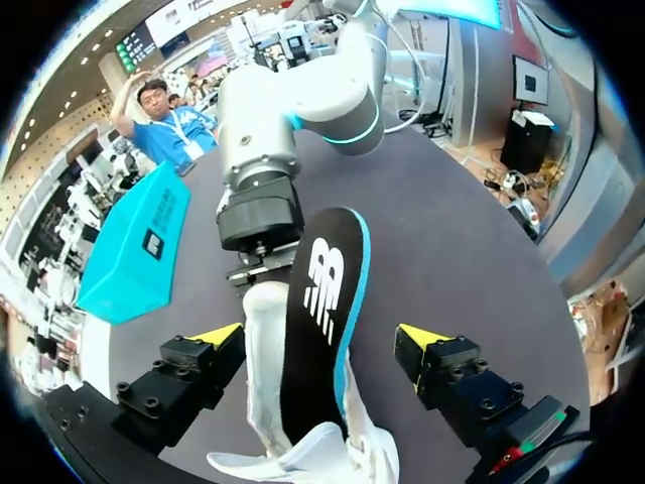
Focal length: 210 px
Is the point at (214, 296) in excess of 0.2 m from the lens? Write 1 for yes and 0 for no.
1
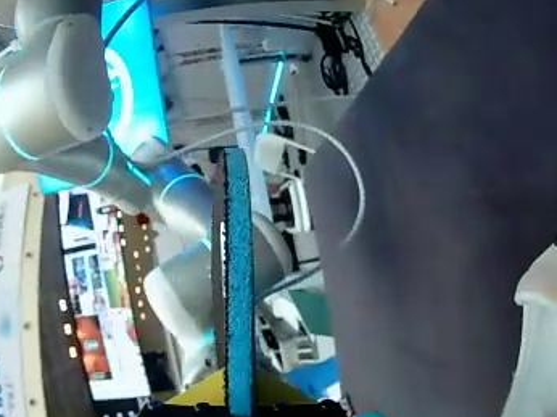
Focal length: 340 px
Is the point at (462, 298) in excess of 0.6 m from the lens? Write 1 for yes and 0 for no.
0
